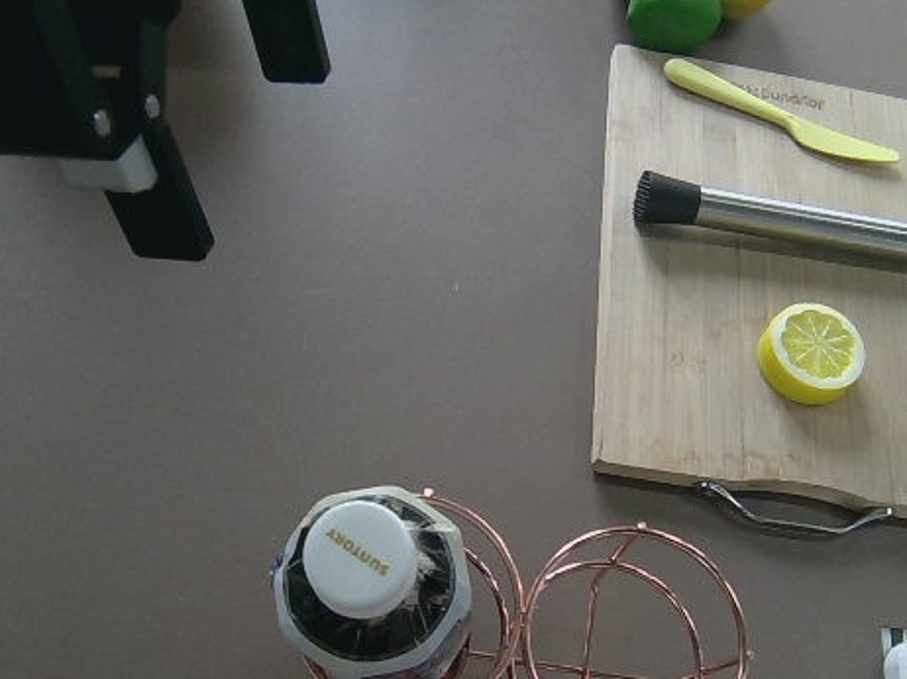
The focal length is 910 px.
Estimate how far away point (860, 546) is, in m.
0.524
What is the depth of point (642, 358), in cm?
53.7
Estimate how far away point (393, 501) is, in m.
0.311
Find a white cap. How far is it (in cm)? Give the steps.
Position in the image: (362, 550)
Opposite edges: (359, 501), (359, 619)
Size in the image = 619 − 501 = 118 px
Physical size ≈ 3.8 cm
Distance from the camera = focal length × physical size / size in the image = 910 × 3.8 / 118 = 29.3 cm
